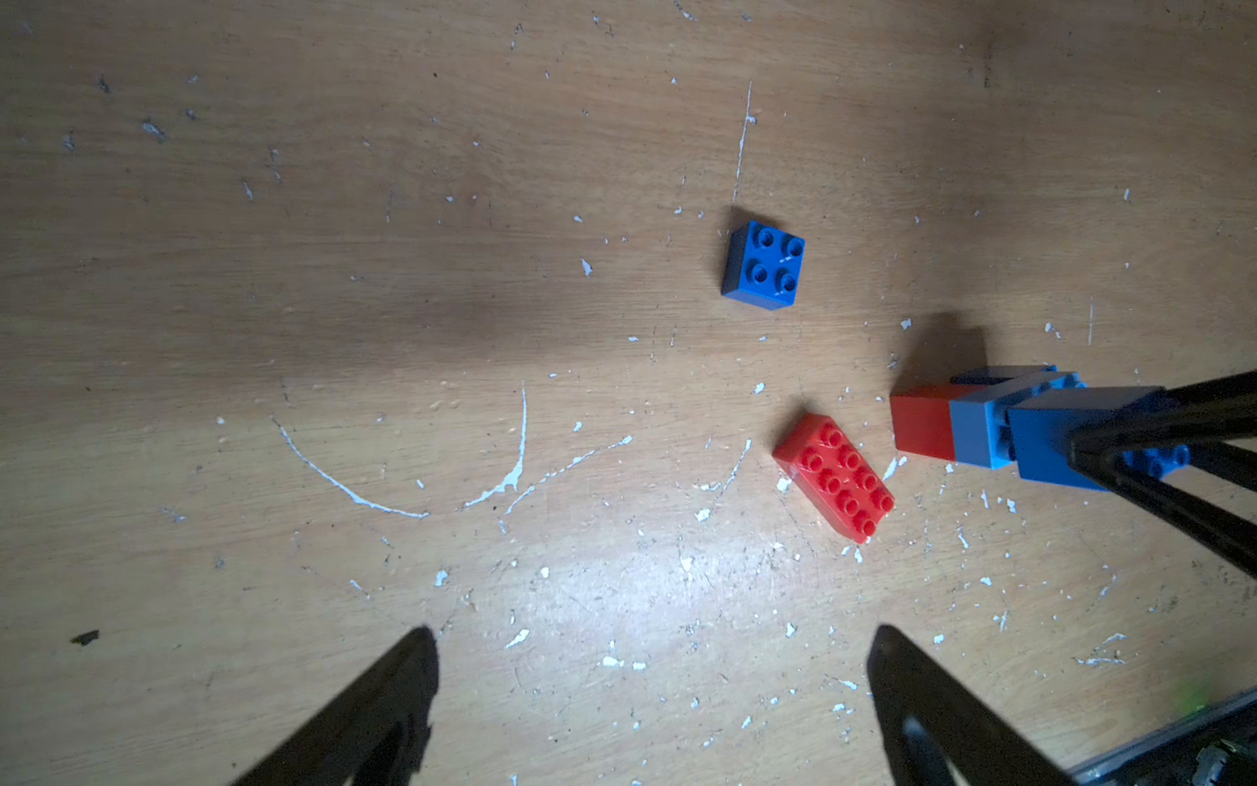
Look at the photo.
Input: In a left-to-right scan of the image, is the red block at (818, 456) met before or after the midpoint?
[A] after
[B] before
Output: A
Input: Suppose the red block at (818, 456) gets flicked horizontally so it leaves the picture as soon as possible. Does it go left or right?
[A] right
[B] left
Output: A
